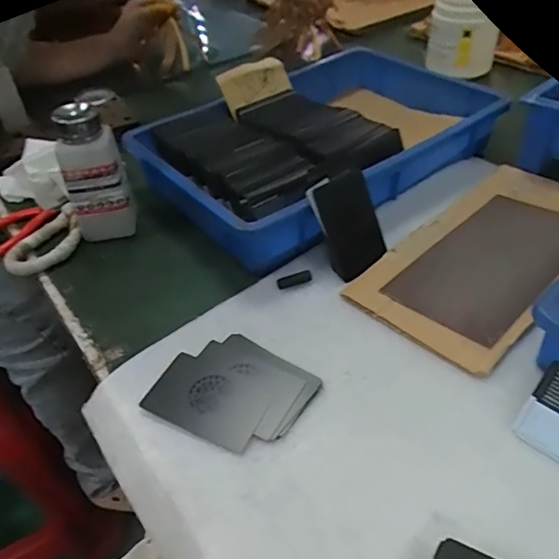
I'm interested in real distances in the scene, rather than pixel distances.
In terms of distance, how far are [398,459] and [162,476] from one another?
0.497ft

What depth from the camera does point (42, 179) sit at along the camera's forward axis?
20.12 inches

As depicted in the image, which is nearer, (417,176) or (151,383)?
(151,383)

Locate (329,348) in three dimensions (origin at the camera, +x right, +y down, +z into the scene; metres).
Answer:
(0.038, 0.053, 0.385)

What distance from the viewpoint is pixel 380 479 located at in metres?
0.30

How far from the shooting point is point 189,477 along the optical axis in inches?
12.61

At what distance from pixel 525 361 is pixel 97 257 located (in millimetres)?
383

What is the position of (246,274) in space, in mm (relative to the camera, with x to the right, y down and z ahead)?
(-28, -4, 436)

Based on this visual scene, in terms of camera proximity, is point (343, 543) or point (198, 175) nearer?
point (343, 543)

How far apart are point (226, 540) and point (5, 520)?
3.136 feet

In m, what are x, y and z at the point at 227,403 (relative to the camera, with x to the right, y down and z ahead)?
(-0.036, 0.087, 0.353)

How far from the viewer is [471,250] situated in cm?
43.8

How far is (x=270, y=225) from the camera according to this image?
1.359 feet

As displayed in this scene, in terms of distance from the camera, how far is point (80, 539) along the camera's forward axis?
34.48 inches

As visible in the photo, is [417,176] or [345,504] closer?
[345,504]

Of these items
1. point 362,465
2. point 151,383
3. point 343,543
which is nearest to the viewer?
point 343,543

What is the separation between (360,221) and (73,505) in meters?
0.73

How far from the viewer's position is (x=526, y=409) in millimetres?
325

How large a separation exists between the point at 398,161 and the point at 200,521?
34.5cm

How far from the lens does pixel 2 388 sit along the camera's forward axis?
2.322 feet

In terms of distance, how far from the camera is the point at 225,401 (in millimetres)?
354

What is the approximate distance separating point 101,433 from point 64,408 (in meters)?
0.40

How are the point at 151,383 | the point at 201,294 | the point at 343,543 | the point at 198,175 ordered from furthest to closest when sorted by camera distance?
the point at 198,175 → the point at 201,294 → the point at 151,383 → the point at 343,543
